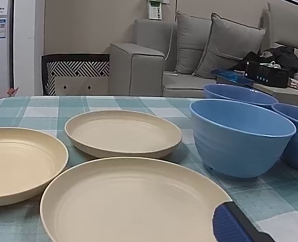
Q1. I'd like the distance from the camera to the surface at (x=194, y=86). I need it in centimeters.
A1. about 154.2cm

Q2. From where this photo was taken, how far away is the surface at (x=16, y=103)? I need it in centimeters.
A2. about 60.9cm

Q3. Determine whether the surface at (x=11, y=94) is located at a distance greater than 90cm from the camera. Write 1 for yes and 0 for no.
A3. 1

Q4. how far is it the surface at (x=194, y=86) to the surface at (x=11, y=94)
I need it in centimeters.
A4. about 102.0cm

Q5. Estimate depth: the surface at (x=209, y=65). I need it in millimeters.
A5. about 1795mm

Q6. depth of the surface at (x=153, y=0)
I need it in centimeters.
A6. about 193.6cm

